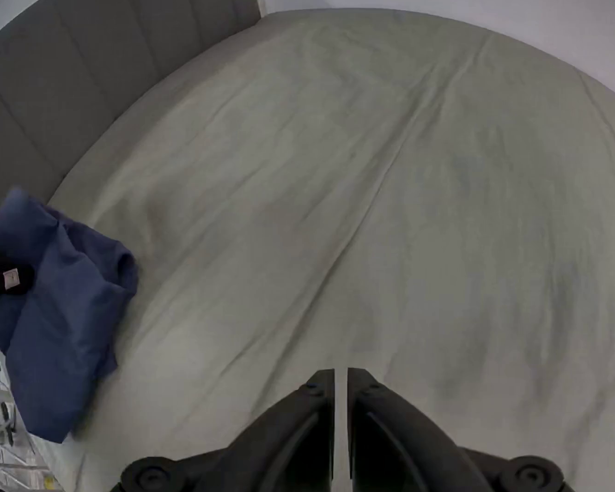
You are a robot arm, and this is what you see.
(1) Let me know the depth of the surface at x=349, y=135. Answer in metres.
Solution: approx. 0.241 metres
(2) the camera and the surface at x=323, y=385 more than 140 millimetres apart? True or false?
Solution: false
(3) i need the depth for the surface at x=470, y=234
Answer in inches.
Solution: approx. 6.7 inches
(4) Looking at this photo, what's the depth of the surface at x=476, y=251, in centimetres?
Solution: approx. 16.3 centimetres
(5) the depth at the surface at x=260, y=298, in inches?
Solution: approx. 6.9 inches
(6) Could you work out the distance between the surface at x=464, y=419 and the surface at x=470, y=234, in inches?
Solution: approx. 5.1 inches
